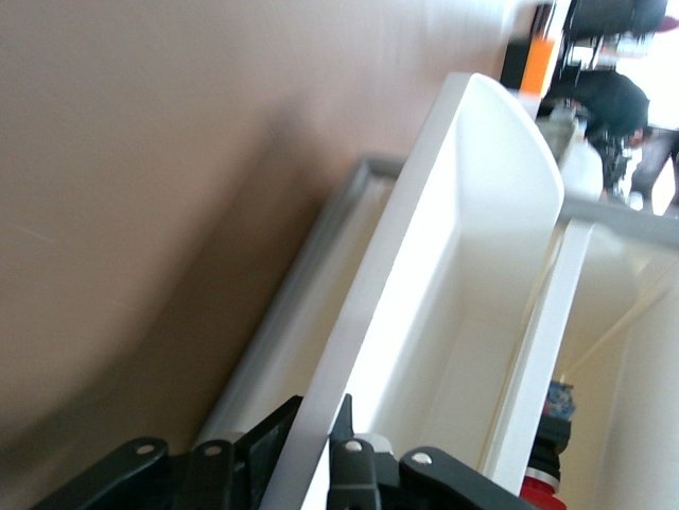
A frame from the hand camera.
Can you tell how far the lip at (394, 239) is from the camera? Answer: 145 mm
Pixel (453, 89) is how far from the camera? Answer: 170 mm
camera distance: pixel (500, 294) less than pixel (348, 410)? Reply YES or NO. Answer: NO
